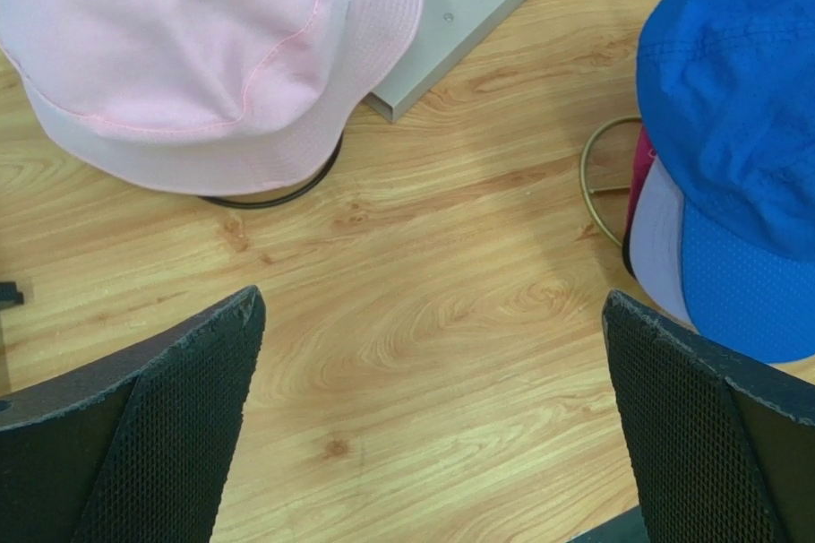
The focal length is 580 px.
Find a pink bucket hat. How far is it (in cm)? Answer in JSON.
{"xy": [191, 19], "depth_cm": 23.9}
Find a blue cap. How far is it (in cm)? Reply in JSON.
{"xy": [810, 73], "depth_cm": 28.7}
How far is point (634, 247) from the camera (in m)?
0.40
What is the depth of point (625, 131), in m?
0.54
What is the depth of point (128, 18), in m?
0.23
